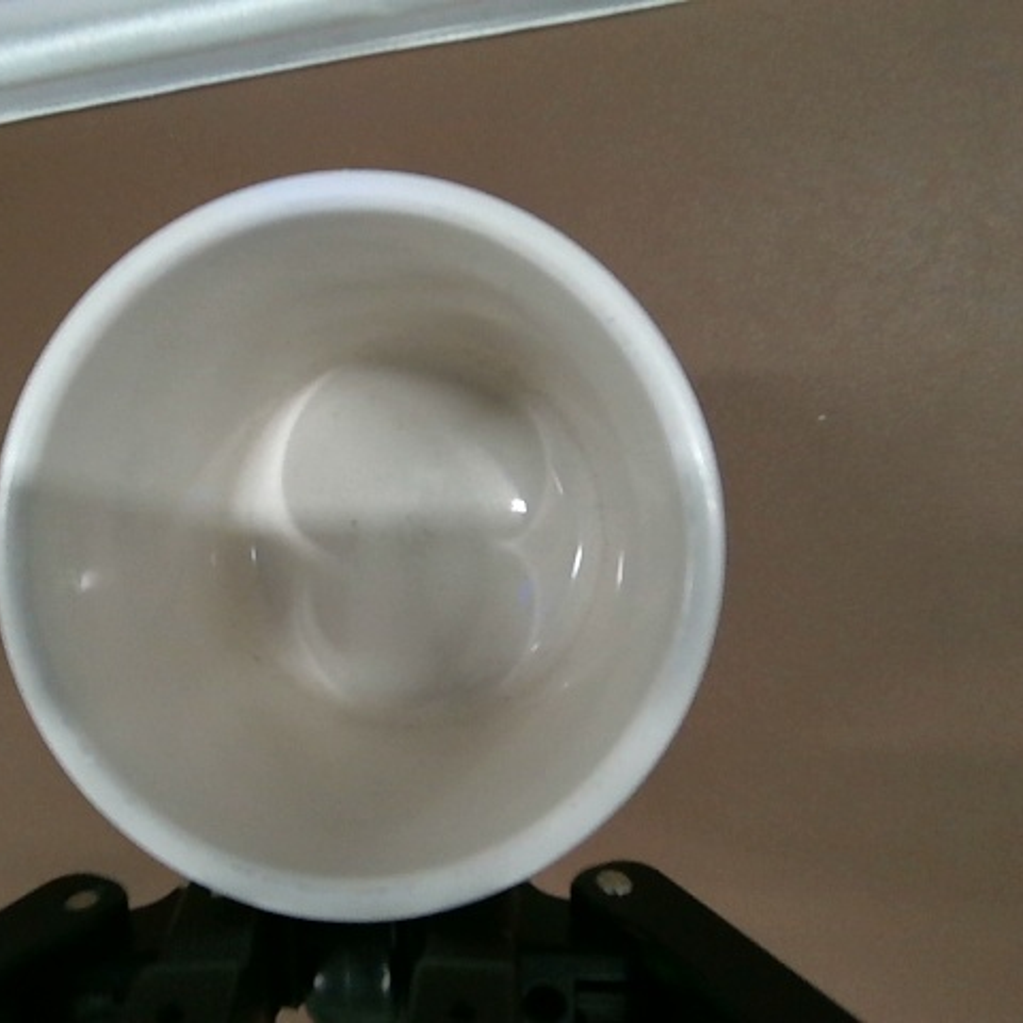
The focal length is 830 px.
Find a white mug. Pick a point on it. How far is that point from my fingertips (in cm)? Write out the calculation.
Where the fingertips would meet: at (359, 815), depth: about 16.4 cm
White mug: at (359, 510), depth: about 17.5 cm
Ahead = object depth - fingertip depth = 17.5 - 16.4 = 1.1 cm
Right of the fingertips: about -0.1 cm
Down from the fingertips: about -6.1 cm
Distance = sqrt(ahead^2 + right^2 + down^2) = sqrt(1.1^2 + (-0.1)^2 + (-6.1)^2) = 6.2 cm
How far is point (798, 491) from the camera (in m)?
0.210
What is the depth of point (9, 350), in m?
0.251
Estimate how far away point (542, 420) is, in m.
0.165
